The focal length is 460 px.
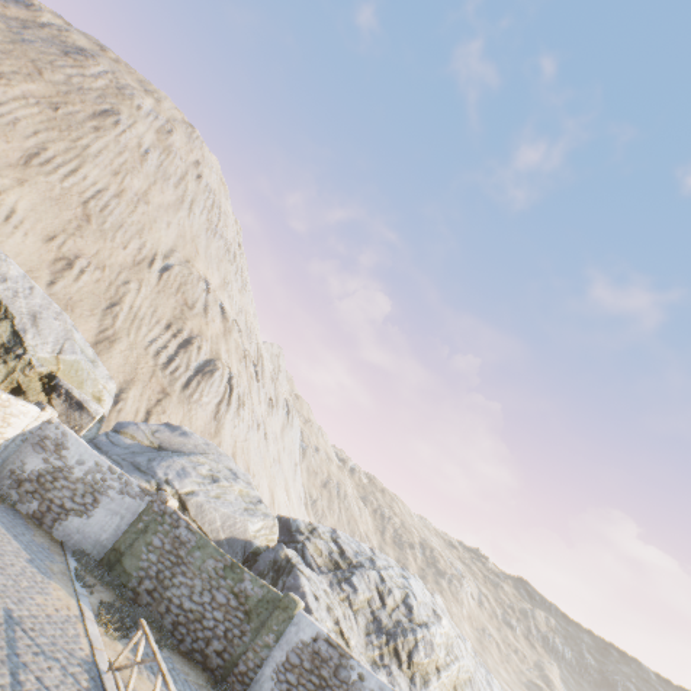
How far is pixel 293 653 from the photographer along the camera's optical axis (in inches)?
585

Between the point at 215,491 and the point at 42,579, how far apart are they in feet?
26.1

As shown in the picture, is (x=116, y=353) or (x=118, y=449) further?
(x=116, y=353)

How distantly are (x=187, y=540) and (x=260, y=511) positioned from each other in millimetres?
5551

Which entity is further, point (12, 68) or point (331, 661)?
point (12, 68)

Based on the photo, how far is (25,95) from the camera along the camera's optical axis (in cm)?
5249

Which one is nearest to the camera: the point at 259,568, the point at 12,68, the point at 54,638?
the point at 54,638

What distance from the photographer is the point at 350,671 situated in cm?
1437

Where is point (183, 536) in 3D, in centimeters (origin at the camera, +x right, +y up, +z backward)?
(-578, -695, -1733)

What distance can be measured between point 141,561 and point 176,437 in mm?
9130

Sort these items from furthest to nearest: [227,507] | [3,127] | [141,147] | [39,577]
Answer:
1. [141,147]
2. [3,127]
3. [227,507]
4. [39,577]

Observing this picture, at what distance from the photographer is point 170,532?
17474 millimetres

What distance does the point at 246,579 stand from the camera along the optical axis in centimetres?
1622

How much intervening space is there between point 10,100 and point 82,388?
42.3m

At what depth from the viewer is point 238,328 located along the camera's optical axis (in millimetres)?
67823

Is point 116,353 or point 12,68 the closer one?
point 116,353

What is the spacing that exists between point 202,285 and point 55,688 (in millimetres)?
56738

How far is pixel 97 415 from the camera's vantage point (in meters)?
21.3

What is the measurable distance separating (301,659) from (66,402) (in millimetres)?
14071

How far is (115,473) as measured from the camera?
61.0 feet

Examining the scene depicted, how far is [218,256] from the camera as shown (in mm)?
78642

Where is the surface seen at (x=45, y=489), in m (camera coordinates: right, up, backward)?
(-11.00, -5.39, -18.23)

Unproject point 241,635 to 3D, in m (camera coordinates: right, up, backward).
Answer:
(-3.33, -9.49, -15.38)
